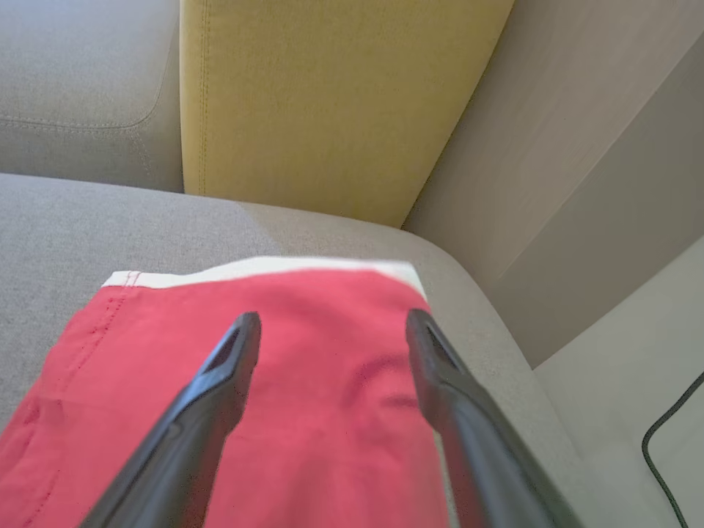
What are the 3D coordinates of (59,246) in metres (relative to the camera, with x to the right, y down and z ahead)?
(-0.186, -0.012, 0.216)

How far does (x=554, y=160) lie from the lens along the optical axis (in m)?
0.35

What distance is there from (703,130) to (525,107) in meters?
0.14

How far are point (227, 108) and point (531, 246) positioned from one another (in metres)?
0.33

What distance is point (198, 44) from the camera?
0.33 m

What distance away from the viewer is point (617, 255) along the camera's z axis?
403 mm

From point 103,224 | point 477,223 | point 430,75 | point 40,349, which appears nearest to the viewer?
point 40,349

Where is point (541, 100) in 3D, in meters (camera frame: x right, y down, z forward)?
(0.182, -0.156, 0.369)

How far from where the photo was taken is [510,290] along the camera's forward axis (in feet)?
1.33

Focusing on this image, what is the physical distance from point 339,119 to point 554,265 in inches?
10.50

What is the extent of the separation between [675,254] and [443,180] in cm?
28.3

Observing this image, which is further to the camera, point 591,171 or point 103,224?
point 591,171

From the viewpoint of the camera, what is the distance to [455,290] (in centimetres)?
34.5

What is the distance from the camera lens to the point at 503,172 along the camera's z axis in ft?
1.33

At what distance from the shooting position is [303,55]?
334 millimetres

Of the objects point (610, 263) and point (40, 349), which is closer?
point (40, 349)

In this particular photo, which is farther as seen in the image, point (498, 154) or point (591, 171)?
point (498, 154)

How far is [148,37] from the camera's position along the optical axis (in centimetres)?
59.4

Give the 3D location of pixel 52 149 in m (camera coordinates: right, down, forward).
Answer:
(-0.328, -0.126, 0.377)

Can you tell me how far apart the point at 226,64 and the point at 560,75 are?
0.30 m

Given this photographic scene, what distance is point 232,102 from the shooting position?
35.6cm

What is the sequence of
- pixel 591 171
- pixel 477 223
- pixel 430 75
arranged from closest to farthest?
pixel 591 171 < pixel 430 75 < pixel 477 223

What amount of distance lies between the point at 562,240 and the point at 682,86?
140 mm
